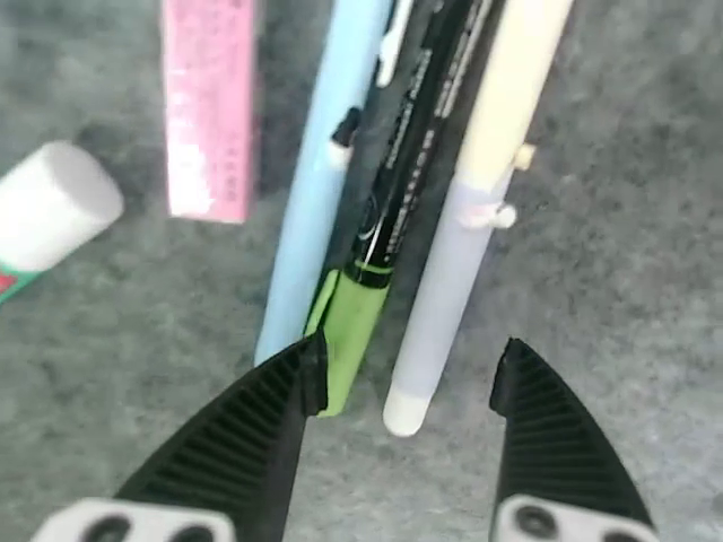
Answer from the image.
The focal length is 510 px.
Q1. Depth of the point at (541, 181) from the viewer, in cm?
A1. Roughly 12.3 cm.

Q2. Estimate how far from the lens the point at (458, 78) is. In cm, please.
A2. Somewhere near 10.6 cm.

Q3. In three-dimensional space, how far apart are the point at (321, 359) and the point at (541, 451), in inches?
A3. Approximately 2.0 in.

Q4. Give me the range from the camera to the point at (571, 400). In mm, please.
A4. Depth: 103 mm.

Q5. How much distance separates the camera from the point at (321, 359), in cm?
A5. About 11.6 cm from the camera.

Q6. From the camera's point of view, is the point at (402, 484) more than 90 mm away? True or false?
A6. True.

